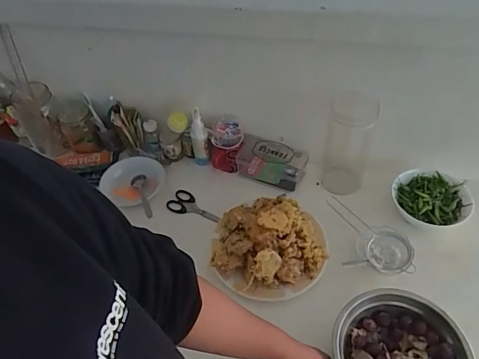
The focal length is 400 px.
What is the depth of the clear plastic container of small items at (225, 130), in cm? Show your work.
Edge pixels: (227, 114), (227, 147)
True span ≈ 7.3 cm
Apparent span = 147 - 114 = 33 px
Distance from the camera = focal length * true span / apparent span = 400 * 7.3 / 33 = 88.5 cm
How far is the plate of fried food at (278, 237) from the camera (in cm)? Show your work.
Edge pixels: (210, 250), (327, 250)
True span ≈ 21.7 cm
Apparent span = 327 - 210 = 117 px
Distance from the camera = focal length * true span / apparent span = 400 * 21.7 / 117 = 74.2 cm
